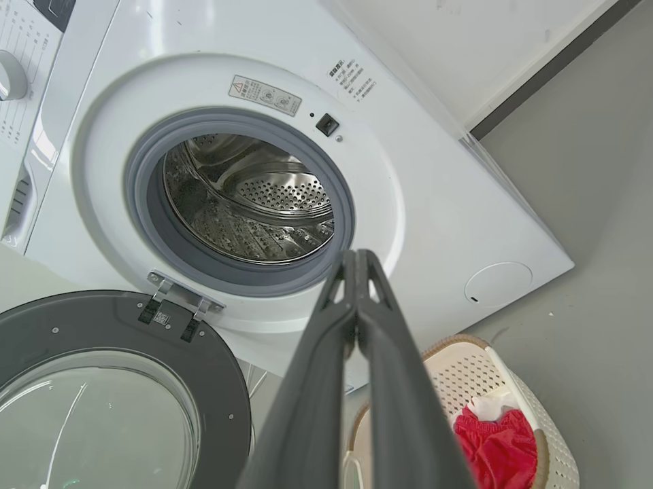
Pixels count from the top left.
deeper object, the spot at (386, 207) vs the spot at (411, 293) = The spot at (411, 293).
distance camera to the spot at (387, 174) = 45.8cm.
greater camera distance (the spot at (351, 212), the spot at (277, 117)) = The spot at (351, 212).
